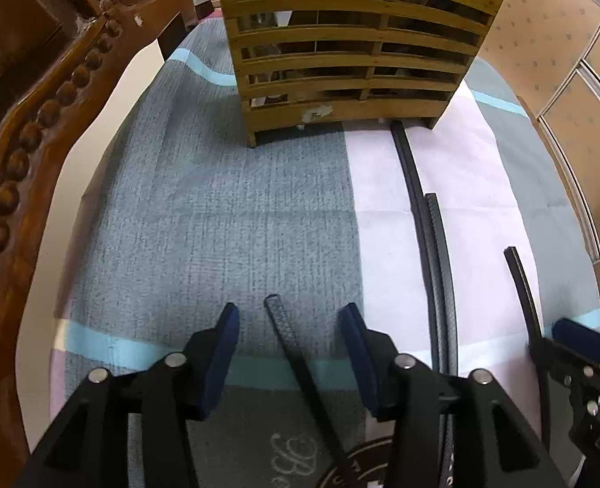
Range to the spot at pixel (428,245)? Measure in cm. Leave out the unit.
14.0
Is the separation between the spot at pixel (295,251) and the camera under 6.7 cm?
no
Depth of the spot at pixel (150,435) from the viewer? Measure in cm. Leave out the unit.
4.8
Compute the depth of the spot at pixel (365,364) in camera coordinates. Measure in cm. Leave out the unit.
8.8
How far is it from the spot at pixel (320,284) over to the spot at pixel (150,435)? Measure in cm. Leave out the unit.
10.2
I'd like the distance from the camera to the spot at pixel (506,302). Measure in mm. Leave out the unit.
132
